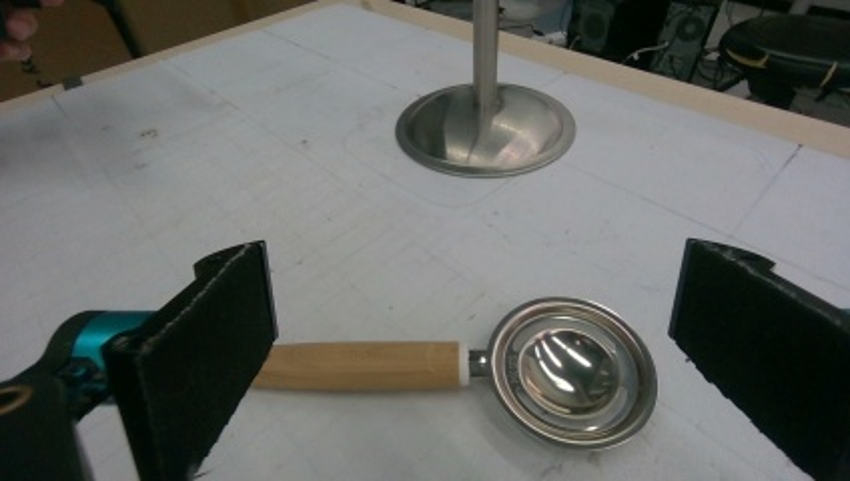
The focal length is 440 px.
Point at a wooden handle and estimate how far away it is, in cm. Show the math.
Pixel: (329, 365)
Opposite edges: (360, 343), (360, 389)
Size in pixels = 389 - 343 = 46 px
Real size: about 2.0 cm
Depth = focal length * real size / size in pixels = 440 * 2.0 / 46 = 19.1 cm
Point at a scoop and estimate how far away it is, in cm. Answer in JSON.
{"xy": [564, 361], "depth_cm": 19.5}
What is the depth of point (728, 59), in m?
0.94
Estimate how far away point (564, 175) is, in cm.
31.1
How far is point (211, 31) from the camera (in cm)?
167.5
